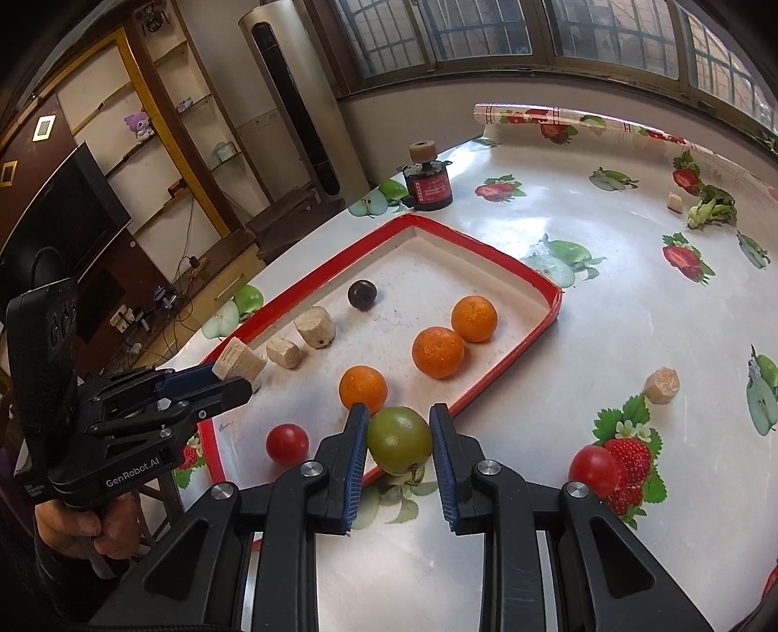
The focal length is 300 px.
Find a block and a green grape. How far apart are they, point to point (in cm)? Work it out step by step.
Block: pixel (314, 323), depth ≈ 25.1 cm
Green grape: pixel (398, 433), depth ≈ 10.4 cm
Offset across the image ≈ 8.4 cm
Depth offset = 25.1 - 10.4 = 14.7 cm
Straight-line distance = sqrt(offset across the image^2 + depth offset^2) = sqrt(8.4^2 + 14.7^2) = 16.9 cm
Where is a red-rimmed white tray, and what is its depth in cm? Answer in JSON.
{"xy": [422, 266], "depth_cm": 30.0}
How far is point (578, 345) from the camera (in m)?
0.20
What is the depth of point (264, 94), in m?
1.40
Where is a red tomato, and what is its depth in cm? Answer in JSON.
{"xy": [287, 440], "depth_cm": 18.9}
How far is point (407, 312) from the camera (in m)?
0.27
